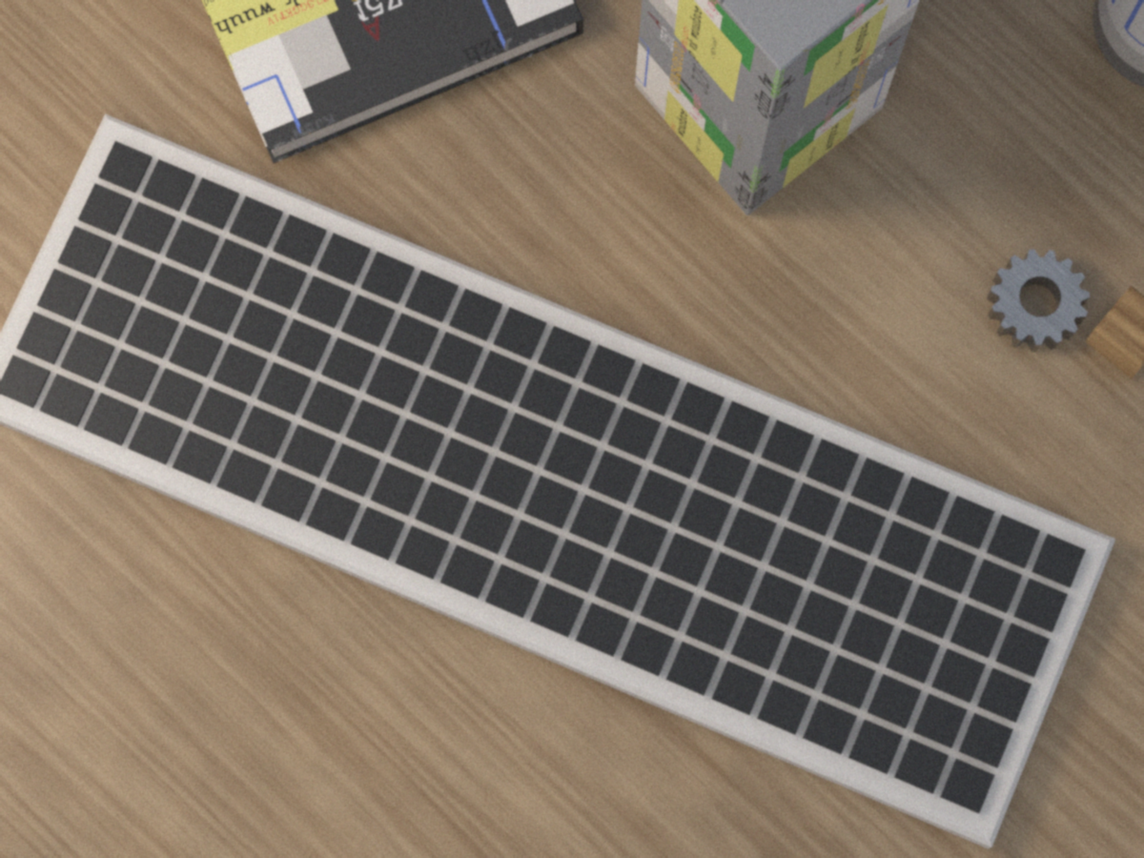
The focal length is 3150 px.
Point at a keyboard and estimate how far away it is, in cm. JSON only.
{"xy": [548, 480], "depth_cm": 122.5}
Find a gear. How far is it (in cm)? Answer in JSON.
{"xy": [1045, 277], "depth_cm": 124.7}
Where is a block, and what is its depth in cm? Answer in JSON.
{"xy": [1122, 334], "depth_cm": 123.1}
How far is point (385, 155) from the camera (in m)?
1.268
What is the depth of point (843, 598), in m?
1.220
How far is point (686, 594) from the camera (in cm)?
121.6
